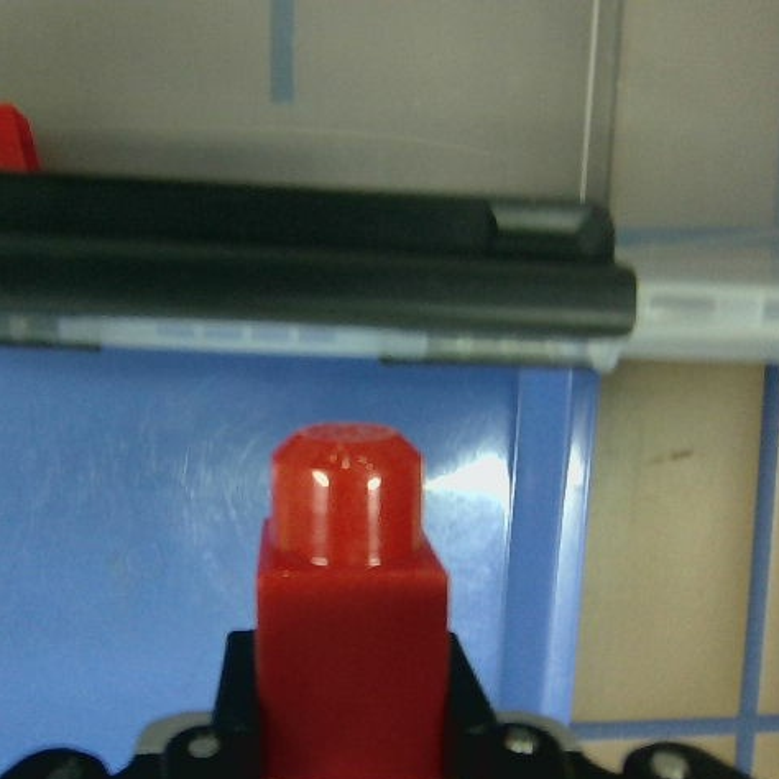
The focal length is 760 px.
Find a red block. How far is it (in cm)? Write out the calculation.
Position in the image: (354, 648)
Edges: (258, 605), (446, 605)
Span in pixels = 446 - 258 = 188 px
Real span ≈ 3.2 cm
Distance = focal length × real span / span in pixels = 760 × 3.2 / 188 = 12.9 cm
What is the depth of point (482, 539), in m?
0.365
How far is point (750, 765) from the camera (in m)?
0.388
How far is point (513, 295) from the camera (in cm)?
17.3
